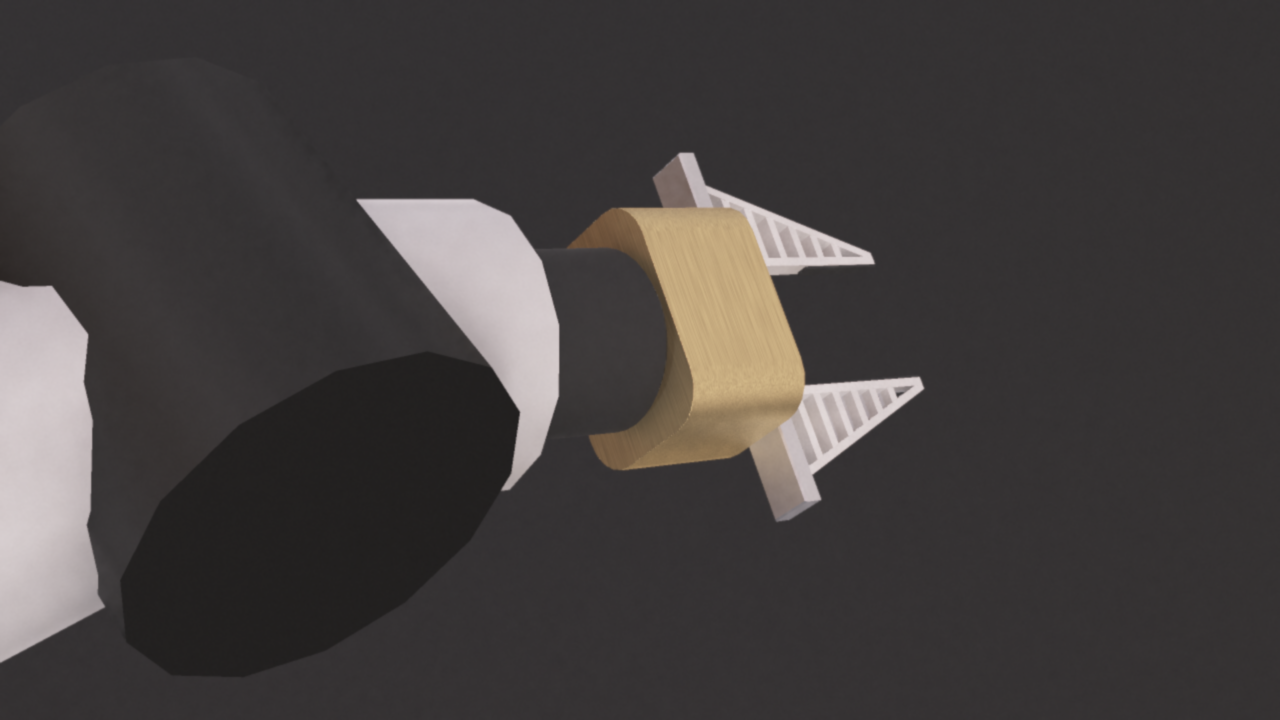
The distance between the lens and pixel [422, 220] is 445 millimetres.
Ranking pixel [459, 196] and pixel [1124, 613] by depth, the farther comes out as pixel [459, 196].
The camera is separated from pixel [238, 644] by 420 millimetres.
